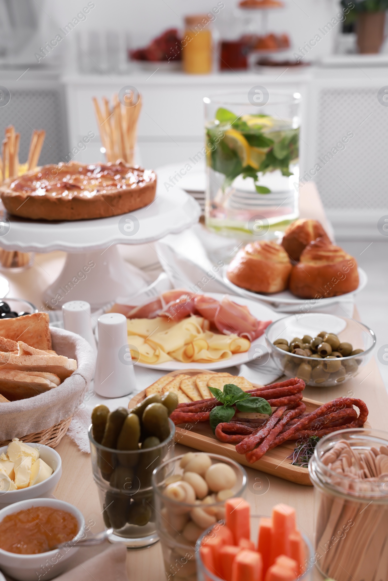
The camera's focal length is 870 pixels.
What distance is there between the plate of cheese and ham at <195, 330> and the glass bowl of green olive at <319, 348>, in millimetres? 191
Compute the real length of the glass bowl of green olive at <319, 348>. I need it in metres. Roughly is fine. 0.14
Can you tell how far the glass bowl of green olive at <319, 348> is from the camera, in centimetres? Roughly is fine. 116
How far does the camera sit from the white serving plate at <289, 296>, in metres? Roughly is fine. 1.39
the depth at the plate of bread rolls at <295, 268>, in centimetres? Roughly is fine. 138
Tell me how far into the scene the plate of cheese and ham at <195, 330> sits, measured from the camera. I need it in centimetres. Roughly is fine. 126
